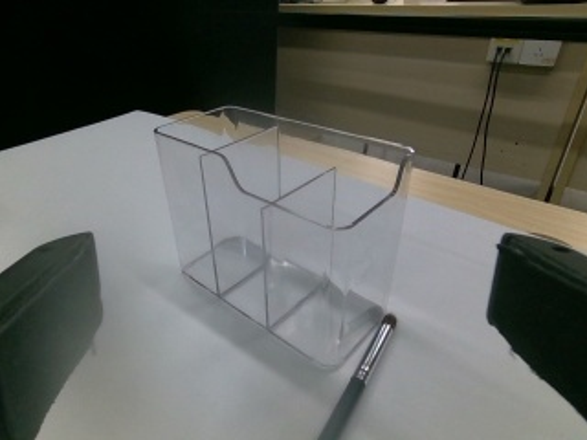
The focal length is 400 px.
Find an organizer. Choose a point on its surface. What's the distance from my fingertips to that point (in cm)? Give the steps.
Where the fingertips would meet: pixel (287, 242), depth ≈ 11.2 cm
Organizer: pixel (287, 226), depth ≈ 17.1 cm
Ahead = object depth - fingertip depth = 17.1 - 11.2 = 5.9 cm
Right of the fingertips ≈ 0.4 cm
Down from the fingertips ≈ -0.3 cm
Distance = √(ahead² + right² + down²) = √(5.9² + 0.4² + (-0.3)²) = 5.9 cm
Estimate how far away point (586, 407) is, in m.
0.067
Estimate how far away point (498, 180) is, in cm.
137.3
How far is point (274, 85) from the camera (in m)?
1.434
